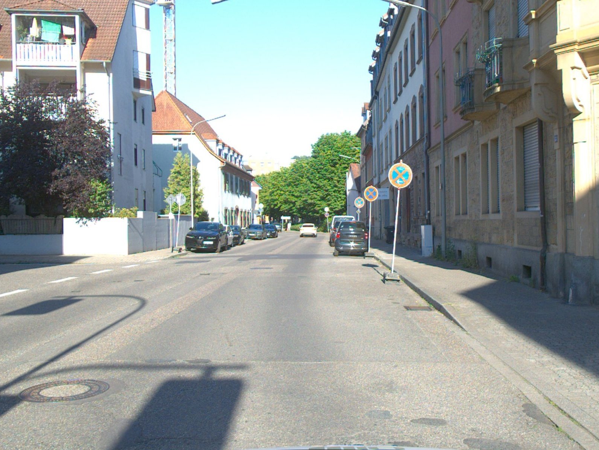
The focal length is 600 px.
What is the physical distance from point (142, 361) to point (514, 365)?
4509 mm

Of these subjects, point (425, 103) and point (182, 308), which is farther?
point (425, 103)

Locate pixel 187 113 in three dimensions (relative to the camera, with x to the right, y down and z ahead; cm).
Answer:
(-1123, -1067, 6127)

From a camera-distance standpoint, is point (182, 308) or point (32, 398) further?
point (182, 308)

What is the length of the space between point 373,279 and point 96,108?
2175 centimetres

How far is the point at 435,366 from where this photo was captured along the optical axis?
6996 mm

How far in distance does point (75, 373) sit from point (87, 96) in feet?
90.8

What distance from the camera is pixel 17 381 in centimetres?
697

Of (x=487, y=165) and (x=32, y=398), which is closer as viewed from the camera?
(x=32, y=398)

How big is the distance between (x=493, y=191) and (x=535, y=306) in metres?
5.93

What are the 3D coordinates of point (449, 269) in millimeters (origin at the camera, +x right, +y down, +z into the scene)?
(4210, 1202, 16836)

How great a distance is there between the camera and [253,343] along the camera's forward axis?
8.61 metres

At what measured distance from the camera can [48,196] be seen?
91.7 ft

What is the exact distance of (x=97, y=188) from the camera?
28.5 m

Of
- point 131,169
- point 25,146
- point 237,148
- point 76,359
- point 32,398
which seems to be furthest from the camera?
point 237,148

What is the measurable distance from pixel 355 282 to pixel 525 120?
18.6ft

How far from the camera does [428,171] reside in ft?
81.5

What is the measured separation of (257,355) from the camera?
778cm

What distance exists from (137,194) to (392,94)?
1701cm

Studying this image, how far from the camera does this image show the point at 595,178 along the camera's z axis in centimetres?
983

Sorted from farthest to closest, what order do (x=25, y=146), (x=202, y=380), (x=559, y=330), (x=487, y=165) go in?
(x=25, y=146)
(x=487, y=165)
(x=559, y=330)
(x=202, y=380)

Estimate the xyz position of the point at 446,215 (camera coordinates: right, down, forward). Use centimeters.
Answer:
(525, -33, 2136)

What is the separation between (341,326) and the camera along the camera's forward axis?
9.66 metres
